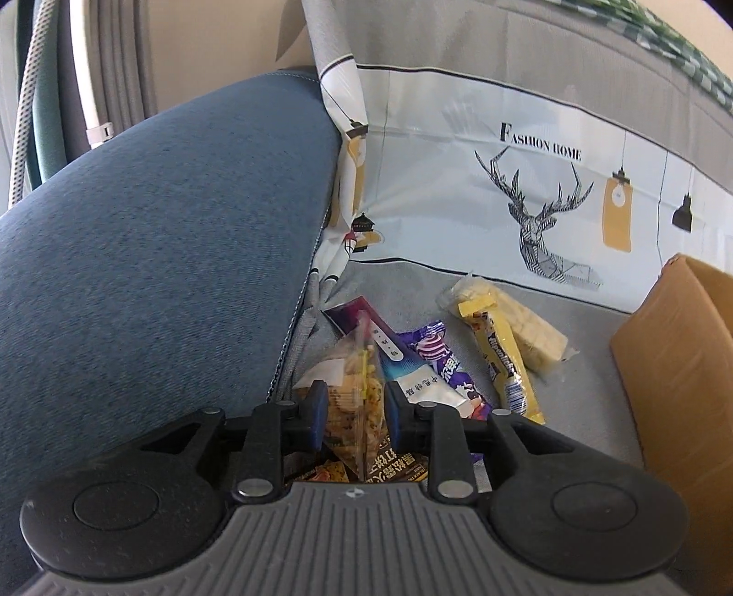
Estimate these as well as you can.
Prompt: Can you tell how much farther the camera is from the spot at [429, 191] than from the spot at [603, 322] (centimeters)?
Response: 10.0

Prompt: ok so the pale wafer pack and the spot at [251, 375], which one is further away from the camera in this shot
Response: pale wafer pack

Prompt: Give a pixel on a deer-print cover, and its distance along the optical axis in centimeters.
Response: [526, 193], 40.7 centimetres

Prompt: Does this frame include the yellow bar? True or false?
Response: true

